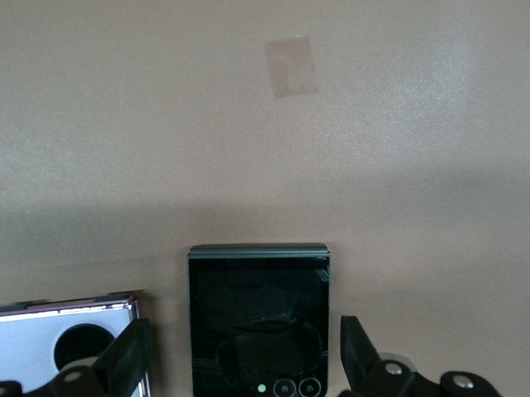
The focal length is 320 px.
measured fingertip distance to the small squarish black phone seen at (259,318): 0.7 centimeters.
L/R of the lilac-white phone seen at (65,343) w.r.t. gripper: Left.
